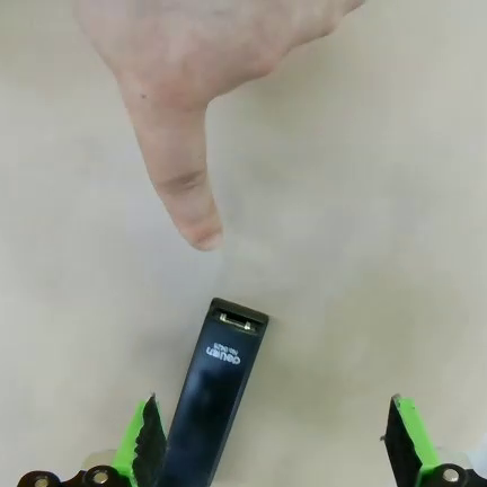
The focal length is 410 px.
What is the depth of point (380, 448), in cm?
23.5
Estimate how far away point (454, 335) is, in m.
0.220
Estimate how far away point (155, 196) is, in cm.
21.3
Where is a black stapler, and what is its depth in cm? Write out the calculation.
Position in the image: (205, 412)
Edge pixels: (178, 403), (232, 421)
Apparent size = √((232 - 178)² + (421 - 403)²) = 57 px
Real size ≈ 2.7 cm
Depth = focal length × real size / apparent size = 410 × 2.7 / 57 = 19.4 cm
